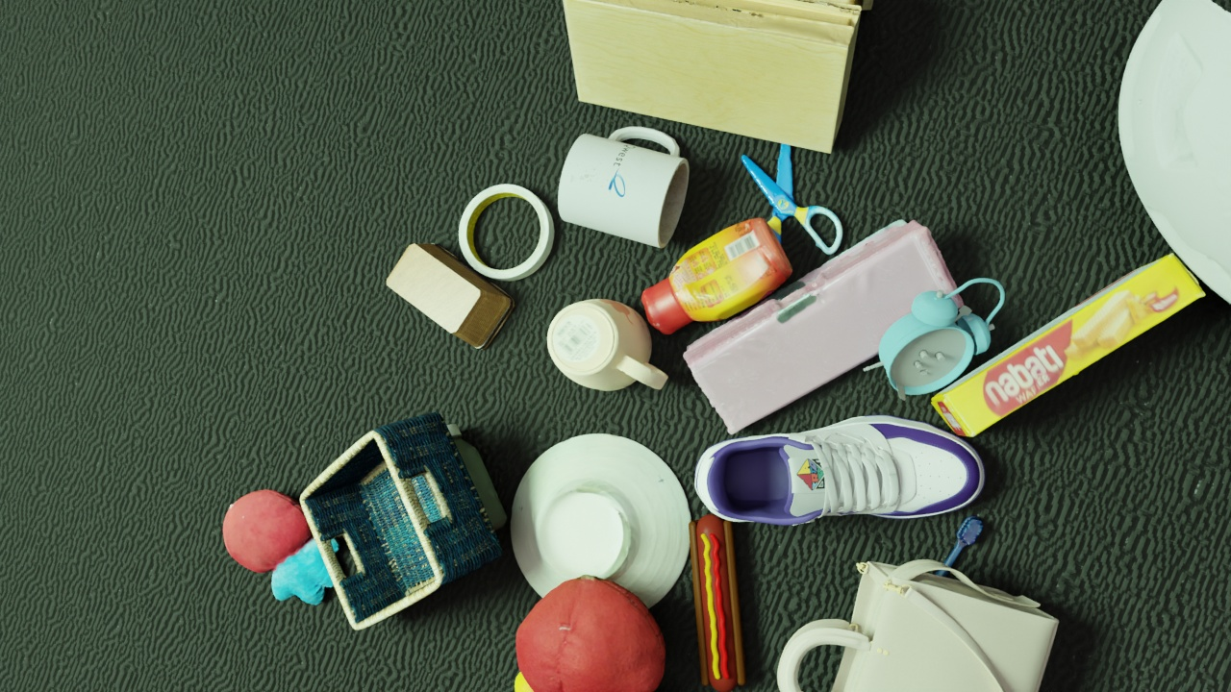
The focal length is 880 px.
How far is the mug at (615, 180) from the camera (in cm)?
82.0
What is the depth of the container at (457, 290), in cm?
85.8
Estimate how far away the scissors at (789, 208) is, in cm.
81.0
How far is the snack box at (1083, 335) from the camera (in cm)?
71.3
